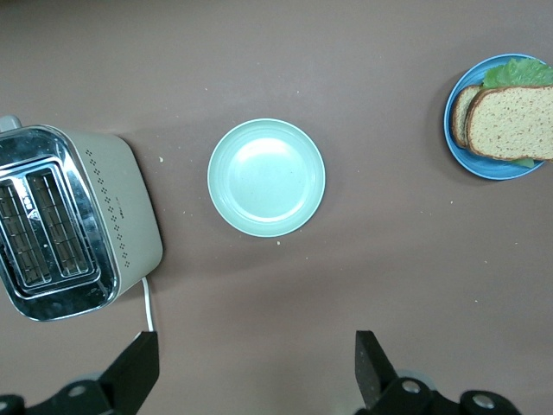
Give the depth of the plate at x=265, y=172 relative to the camera. Answer in meters. Reply in plain English.
From the look of it, the plate at x=265, y=172 is 0.580 metres from the camera.
Give the depth of the toaster relative to the camera. Answer in meters. Reply in plain English.
From the look of it, the toaster is 0.422 metres from the camera.
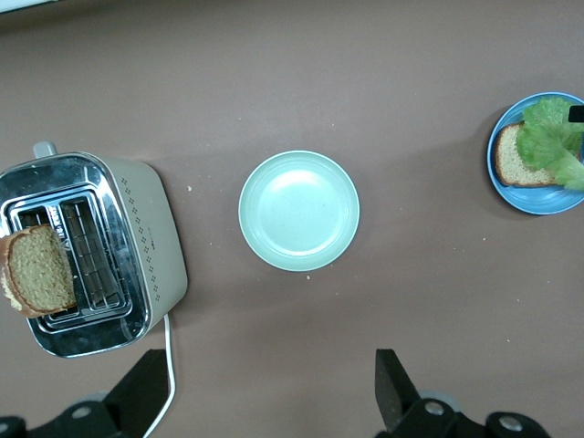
Give the depth of the toaster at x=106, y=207 relative to the camera. Answer in meters. Reply in plain English.
From the look of it, the toaster is 0.421 metres from the camera.
Give the depth of the slice at x=35, y=269 relative to the camera. Answer in meters. Reply in plain English.
From the look of it, the slice at x=35, y=269 is 0.407 metres from the camera.
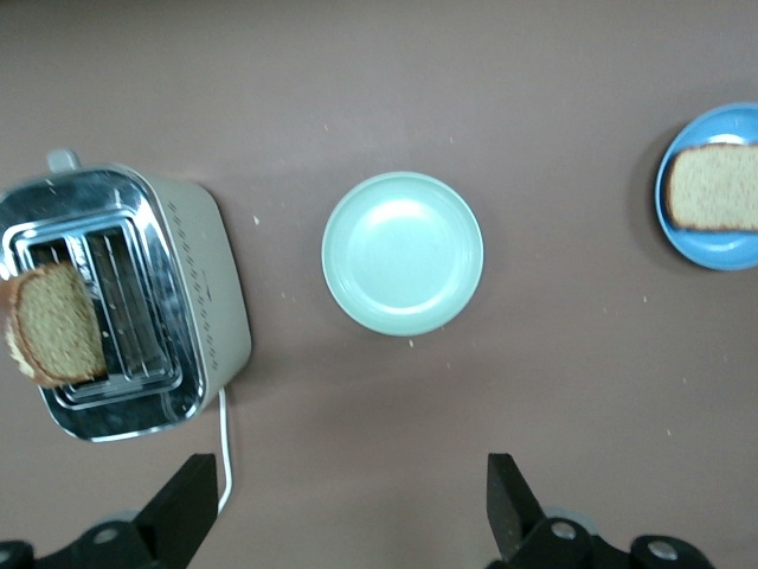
Give the depth of the toaster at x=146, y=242 relative to the camera. Answer in meters. Reply in plain English.
From the look of it, the toaster is 0.401 metres from the camera.
Give the depth of the slice at x=51, y=326 relative to the camera. Answer in meters. Reply in plain English.
From the look of it, the slice at x=51, y=326 is 0.389 metres from the camera.
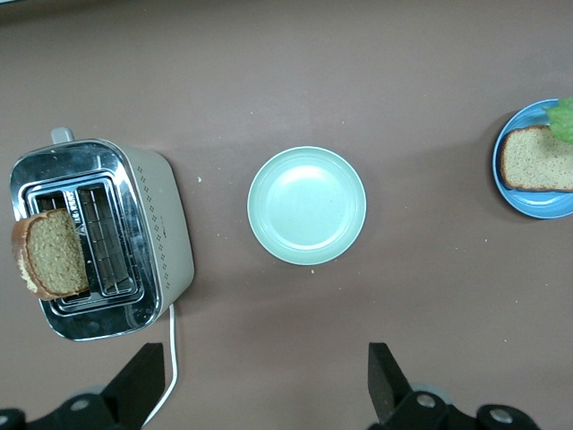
Give the depth of the toaster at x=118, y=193 relative to the camera. Answer in meters. Reply in plain English.
From the look of it, the toaster is 0.418 metres from the camera.
Give the depth of the slice at x=47, y=248 relative to the camera. Answer in meters. Reply in plain English.
From the look of it, the slice at x=47, y=248 is 0.401 metres from the camera.
